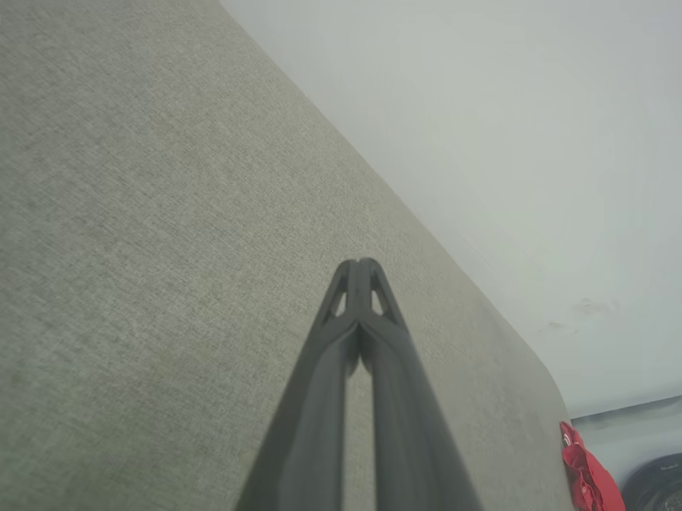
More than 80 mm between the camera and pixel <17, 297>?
Yes.
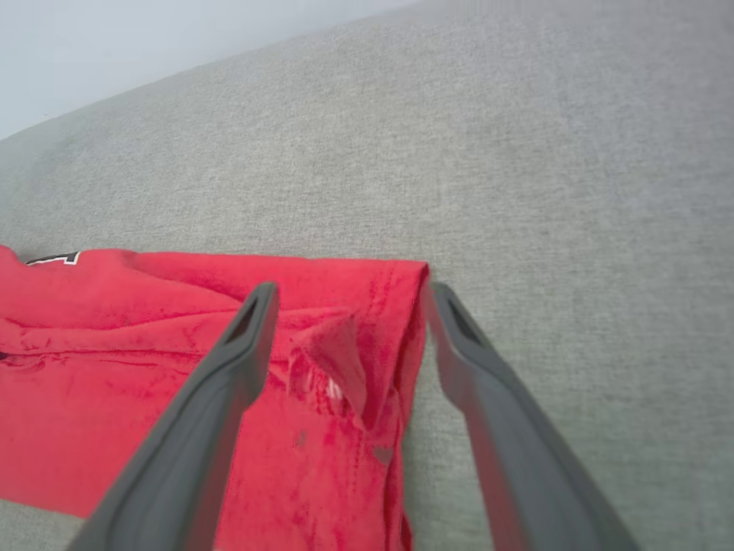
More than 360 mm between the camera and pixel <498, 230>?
No.
